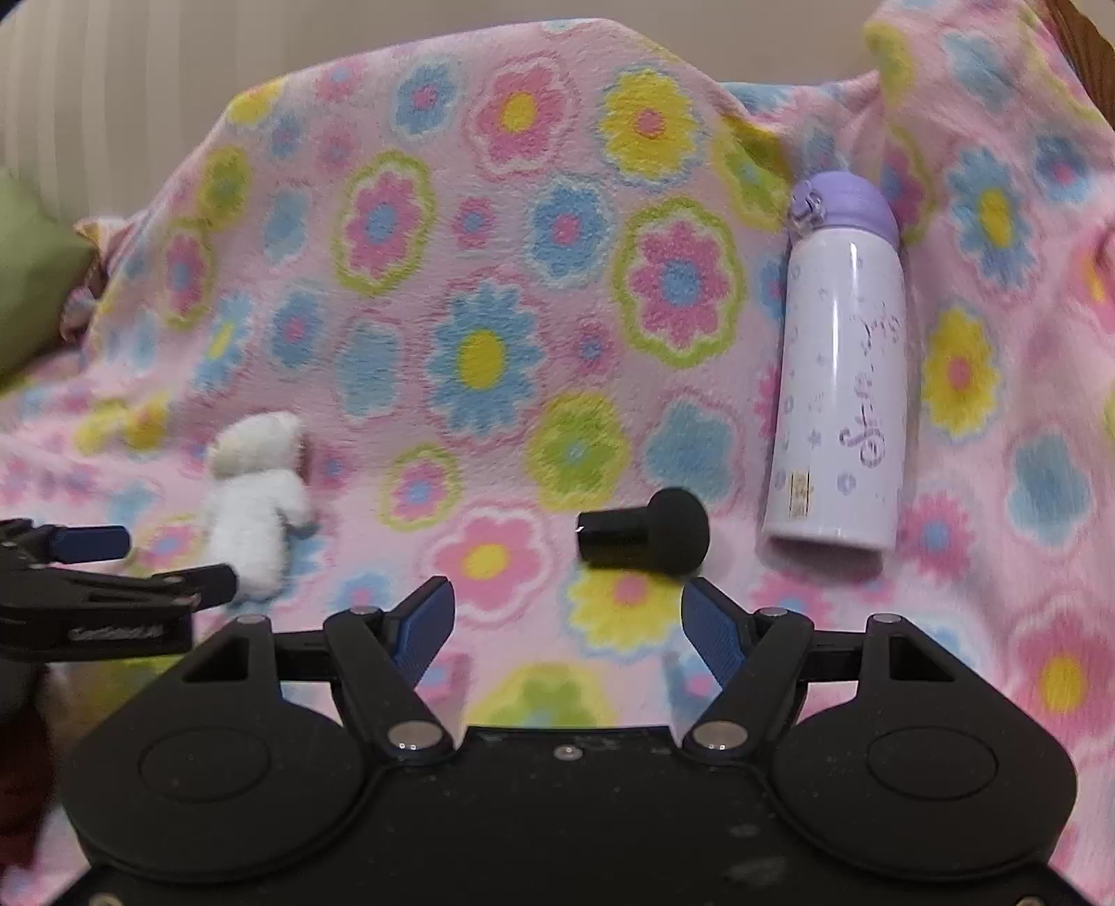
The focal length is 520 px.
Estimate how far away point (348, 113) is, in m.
0.241
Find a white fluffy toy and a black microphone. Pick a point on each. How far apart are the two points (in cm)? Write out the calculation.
White fluffy toy: at (257, 498), depth: about 22.7 cm
Black microphone: at (663, 536), depth: about 21.1 cm
Offset across the image: about 19.6 cm
Depth offset = 22.7 - 21.1 = 1.6 cm
Total distance = sqrt(offset across the image^2 + depth offset^2) = sqrt(19.6^2 + 1.6^2) = 19.7 cm
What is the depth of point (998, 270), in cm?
17.3
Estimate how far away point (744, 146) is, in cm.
23.6
